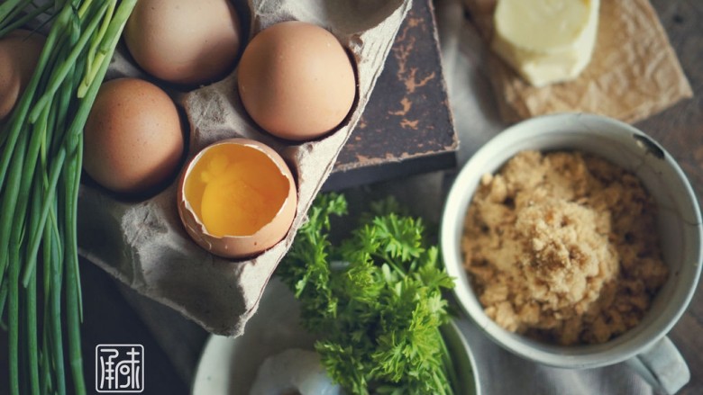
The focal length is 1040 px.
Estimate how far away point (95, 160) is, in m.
0.388
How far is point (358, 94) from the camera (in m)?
0.402
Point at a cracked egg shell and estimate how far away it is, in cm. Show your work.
Position in the image: (237, 198)
Endpoints: (198, 244), (276, 152)
Apparent span = sqrt((276 - 198)**2 + (244 - 152)**2) = 121 px
Real span ~ 4.4 cm
Depth = focal length * real span / apparent span = 1040 * 4.4 / 121 = 37.8 cm
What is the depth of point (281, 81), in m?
0.377
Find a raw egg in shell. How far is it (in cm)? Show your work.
Position in the image: (296, 80)
Endpoints: (257, 34), (335, 127)
Apparent span = sqrt((335 - 257)**2 + (127 - 34)**2) = 121 px
Real span ~ 4.5 cm
Depth = focal length * real span / apparent span = 1040 * 4.5 / 121 = 38.7 cm
